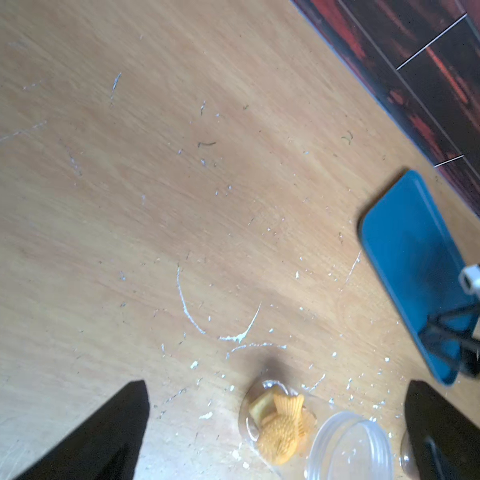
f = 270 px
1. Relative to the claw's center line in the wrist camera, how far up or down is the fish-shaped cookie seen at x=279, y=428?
Down by 157 millimeters
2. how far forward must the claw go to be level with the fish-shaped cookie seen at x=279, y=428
81 millimeters
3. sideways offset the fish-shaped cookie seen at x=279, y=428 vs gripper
Right by 6 millimeters
